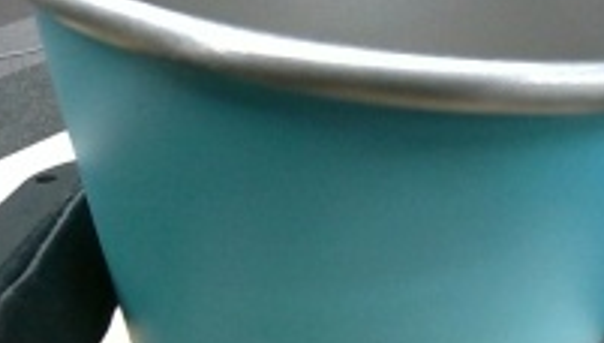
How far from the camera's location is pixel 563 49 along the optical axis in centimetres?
9.6

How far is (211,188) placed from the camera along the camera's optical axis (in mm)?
50

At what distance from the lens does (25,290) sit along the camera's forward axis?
0.071 meters

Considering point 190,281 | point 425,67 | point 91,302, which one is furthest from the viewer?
point 91,302

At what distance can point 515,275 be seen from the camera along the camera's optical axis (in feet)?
0.174

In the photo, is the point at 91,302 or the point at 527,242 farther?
the point at 91,302

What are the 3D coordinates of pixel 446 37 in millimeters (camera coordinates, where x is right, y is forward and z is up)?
(24, 109, 23)

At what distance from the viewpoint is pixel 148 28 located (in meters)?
0.042

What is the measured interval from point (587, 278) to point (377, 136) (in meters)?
0.027

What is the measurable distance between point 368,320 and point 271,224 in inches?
0.50

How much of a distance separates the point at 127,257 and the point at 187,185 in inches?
0.75

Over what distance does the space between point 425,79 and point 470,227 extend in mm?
14

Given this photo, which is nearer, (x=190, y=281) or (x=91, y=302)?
(x=190, y=281)

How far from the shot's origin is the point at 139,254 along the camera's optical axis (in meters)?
0.063

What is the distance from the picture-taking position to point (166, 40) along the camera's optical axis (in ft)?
0.136

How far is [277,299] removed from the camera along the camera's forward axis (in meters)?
0.056

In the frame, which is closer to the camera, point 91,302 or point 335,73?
point 335,73

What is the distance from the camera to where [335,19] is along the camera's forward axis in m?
0.111

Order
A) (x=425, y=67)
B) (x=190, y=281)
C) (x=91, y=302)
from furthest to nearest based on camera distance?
(x=91, y=302)
(x=190, y=281)
(x=425, y=67)

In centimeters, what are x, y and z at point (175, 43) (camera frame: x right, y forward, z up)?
(-0.8, 4.1, 0.8)

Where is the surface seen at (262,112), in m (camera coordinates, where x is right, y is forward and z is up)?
(-0.003, 0.043, 0.004)
